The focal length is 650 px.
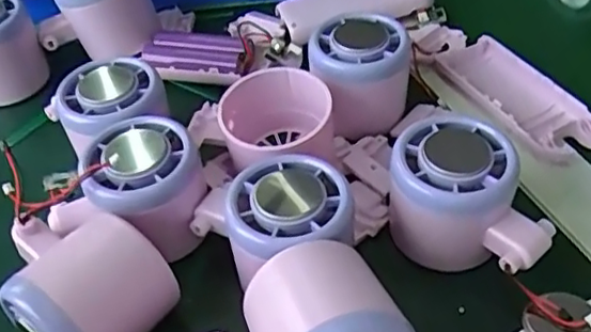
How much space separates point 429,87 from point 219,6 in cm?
16.3

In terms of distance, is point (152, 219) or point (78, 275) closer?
point (78, 275)

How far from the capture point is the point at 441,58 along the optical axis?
0.402m

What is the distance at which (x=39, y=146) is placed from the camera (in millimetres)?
401

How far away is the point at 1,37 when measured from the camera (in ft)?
1.260

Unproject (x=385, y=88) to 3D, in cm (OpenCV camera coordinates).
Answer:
(4.9, -4.2, 35.2)

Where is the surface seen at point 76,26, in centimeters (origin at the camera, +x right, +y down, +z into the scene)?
(-14.2, -9.1, 41.8)

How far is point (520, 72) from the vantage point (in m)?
0.397

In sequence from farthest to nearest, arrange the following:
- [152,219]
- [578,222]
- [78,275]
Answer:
[578,222], [152,219], [78,275]

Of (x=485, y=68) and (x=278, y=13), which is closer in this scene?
(x=485, y=68)

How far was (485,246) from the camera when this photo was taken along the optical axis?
0.293 m

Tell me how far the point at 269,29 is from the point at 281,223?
20.4cm

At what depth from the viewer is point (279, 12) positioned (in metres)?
0.448

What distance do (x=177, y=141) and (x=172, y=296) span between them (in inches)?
2.97

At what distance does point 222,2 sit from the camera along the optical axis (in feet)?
1.525

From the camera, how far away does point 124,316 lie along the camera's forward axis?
26.9 cm

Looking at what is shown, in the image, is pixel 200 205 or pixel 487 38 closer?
pixel 200 205

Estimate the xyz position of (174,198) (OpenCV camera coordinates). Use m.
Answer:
(-0.055, 0.015, 0.296)

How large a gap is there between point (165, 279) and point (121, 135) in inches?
3.05

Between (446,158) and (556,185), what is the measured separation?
3.40 inches

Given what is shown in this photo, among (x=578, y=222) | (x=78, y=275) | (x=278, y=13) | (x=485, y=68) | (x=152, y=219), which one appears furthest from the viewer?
(x=278, y=13)

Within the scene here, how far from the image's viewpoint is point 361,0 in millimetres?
439

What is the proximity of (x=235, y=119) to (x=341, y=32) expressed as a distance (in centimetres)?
7.8
